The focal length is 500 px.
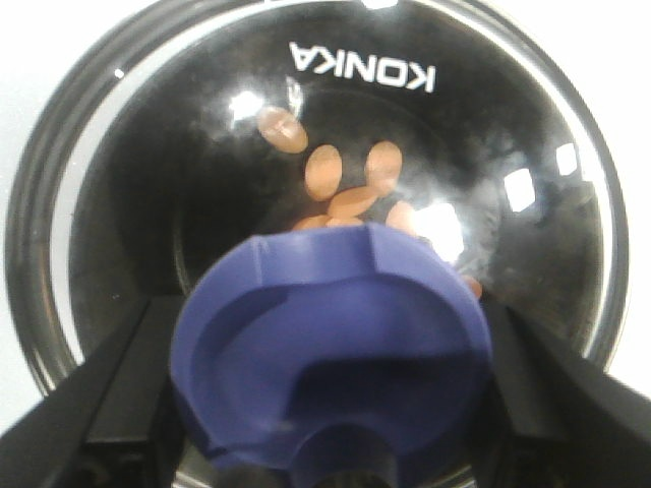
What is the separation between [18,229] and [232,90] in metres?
0.093

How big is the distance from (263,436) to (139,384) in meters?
0.022

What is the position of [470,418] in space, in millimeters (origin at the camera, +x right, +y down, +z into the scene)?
(25, 34, 88)

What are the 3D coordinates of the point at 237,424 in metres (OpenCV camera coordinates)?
(-0.015, 0.034, 0.083)

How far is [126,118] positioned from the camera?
0.169m

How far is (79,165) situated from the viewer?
6.24 inches

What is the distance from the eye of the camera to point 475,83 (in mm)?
197

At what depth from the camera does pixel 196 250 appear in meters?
0.227

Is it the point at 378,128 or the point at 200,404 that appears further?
the point at 378,128

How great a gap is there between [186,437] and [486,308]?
0.064 m

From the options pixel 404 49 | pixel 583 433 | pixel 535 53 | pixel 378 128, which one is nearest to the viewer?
pixel 583 433

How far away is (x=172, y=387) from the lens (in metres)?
0.085

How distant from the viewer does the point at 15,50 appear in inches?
9.15

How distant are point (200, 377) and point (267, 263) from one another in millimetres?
22

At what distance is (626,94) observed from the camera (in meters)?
0.240

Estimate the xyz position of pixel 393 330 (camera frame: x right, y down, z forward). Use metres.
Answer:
(0.011, 0.018, 0.083)

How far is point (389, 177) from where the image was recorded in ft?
0.727

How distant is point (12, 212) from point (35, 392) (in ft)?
0.495

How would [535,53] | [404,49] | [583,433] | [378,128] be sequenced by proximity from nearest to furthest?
[583,433] → [535,53] → [404,49] → [378,128]

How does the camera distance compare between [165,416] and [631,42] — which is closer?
[165,416]

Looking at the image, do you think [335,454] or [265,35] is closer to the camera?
[335,454]

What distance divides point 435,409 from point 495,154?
14.6cm

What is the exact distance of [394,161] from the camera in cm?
22.1
